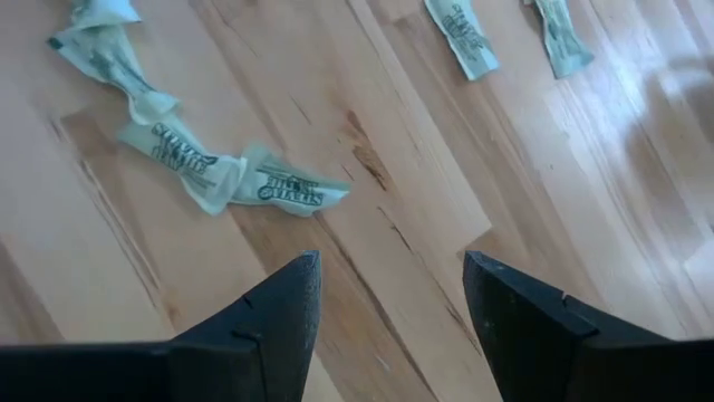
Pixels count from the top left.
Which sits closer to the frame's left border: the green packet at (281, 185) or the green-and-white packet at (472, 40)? the green packet
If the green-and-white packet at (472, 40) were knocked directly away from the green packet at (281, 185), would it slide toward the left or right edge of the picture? right
